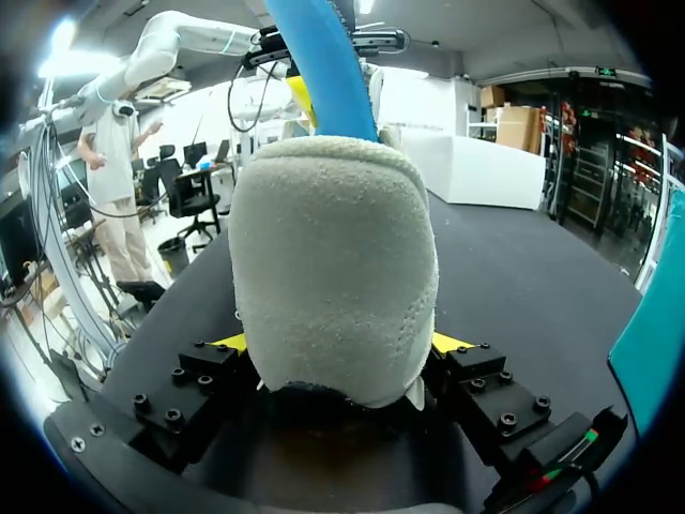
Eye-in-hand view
I'd like to know which is nearer the camera: the surface at (458, 90) or the surface at (469, 278).
the surface at (469, 278)
Please estimate how far the surface at (469, 278) lies from the surface at (236, 153). Measure in feet.
7.9 feet
Can you tell how far the surface at (470, 80) is from the camera? Measure in feet.
11.1 feet
what is distance of the surface at (236, 153) to the camera
Measure in feet.
6.5 feet
What depth does the camera see the surface at (308, 300) at? Measure in feet.
0.2 feet
Measure the surface at (308, 300) to the surface at (210, 349), straight line. Measure in feet.
0.2 feet
From this vantage point, how far off is the surface at (168, 216)? Measure in feet.
10.0 feet
